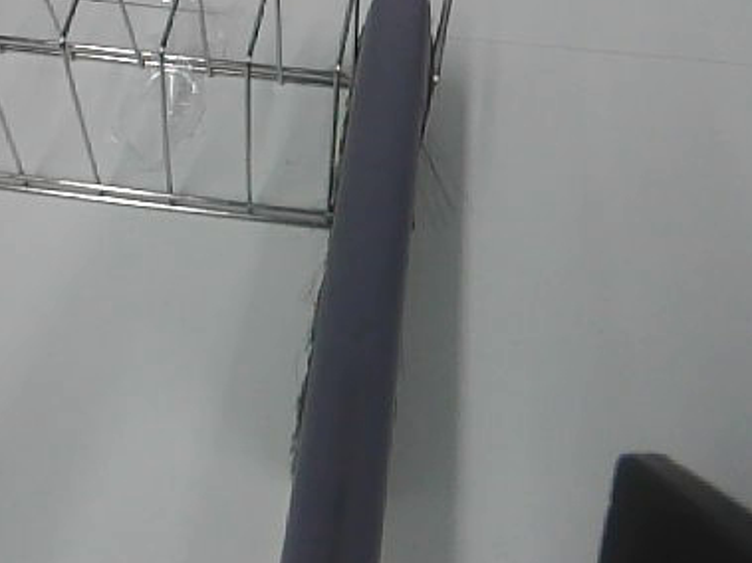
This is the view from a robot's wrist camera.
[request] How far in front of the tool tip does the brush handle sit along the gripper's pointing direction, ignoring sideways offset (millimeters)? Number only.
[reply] 192
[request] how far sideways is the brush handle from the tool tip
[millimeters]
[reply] right: 30
